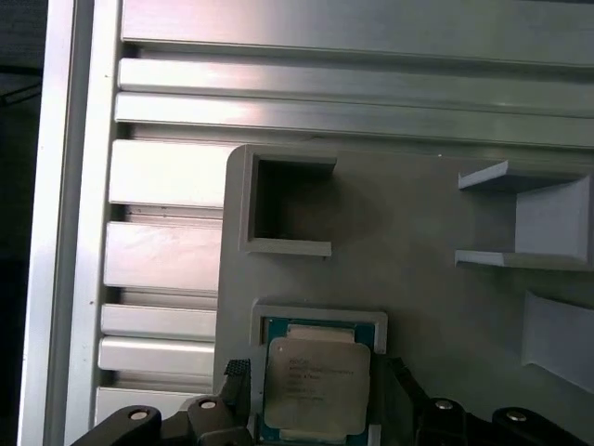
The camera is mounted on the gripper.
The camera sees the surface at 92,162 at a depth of 0.178 m.
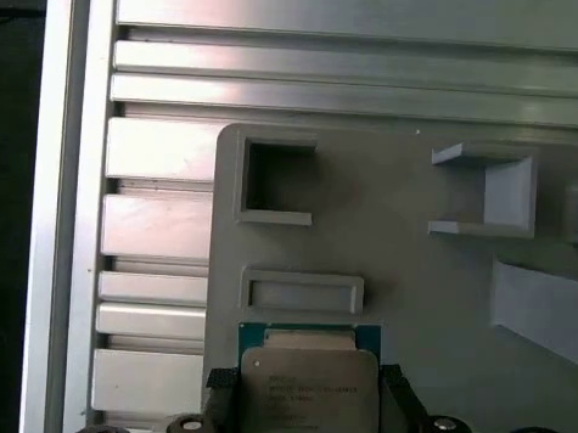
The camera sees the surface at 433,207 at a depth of 0.242 m.
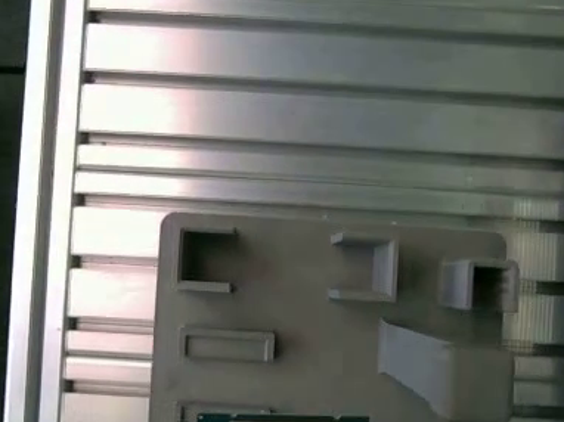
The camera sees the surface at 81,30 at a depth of 0.384 m.
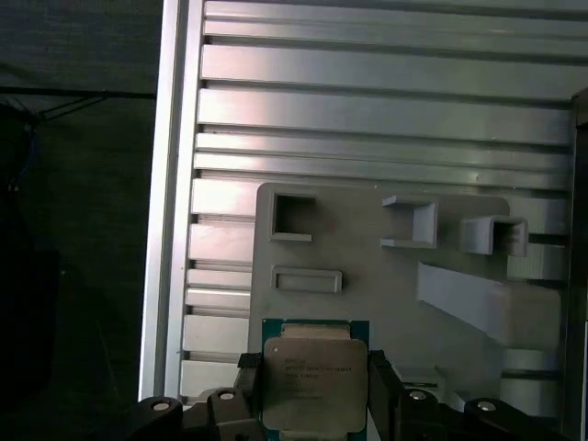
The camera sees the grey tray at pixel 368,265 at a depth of 0.311 m.
